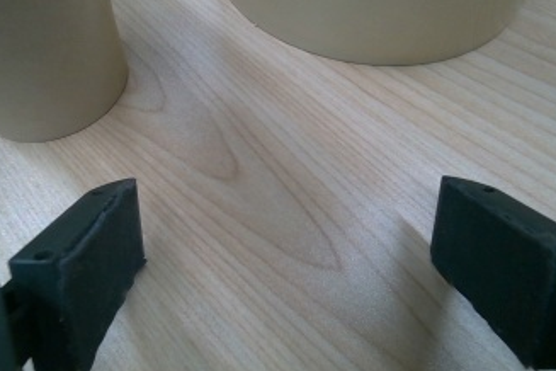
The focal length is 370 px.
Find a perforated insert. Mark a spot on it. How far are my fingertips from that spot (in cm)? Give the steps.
Where the fingertips would meet: pixel (285, 191), depth ≈ 11.2 cm
Perforated insert: pixel (381, 9), depth ≈ 11.8 cm
Ahead = object depth - fingertip depth = 11.8 - 11.2 = 0.6 cm
Right of the fingertips ≈ 3.2 cm
Down from the fingertips ≈ -5.8 cm
Straight-line distance = √(ahead² + right² + down²) = √(0.6² + 3.2² + (-5.8)²) = 6.7 cm
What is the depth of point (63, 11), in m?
0.09
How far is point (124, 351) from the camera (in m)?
0.09
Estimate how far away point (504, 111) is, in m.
0.13
